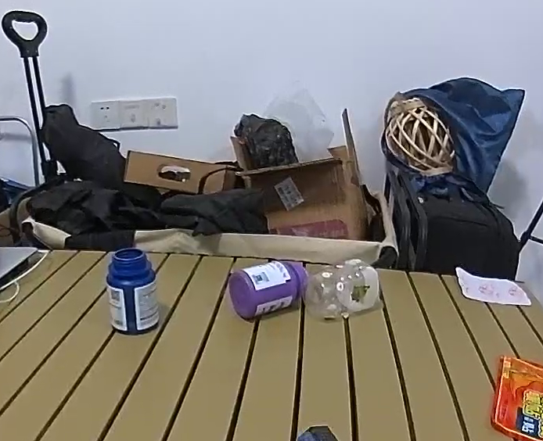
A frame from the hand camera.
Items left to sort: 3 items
Q1. What's the length of the vector from the orange packet at (533, 408) to the purple bottle at (267, 288) in cm? Roughly is fine.
A1. 36 centimetres

Q2. Where along the depth axis is the orange packet at (533, 408), counting from the camera in cm? Roughly is fine.
A2. 45 centimetres

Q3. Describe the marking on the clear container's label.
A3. A green design on a pale label

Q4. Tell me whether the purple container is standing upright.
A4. No, it's lying on its side.

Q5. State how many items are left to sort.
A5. There are 3 items left to sort.

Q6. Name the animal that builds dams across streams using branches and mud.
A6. The beaver builds dams from branches and mud.

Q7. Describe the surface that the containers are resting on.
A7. They are on a tan table made of parallel slats.

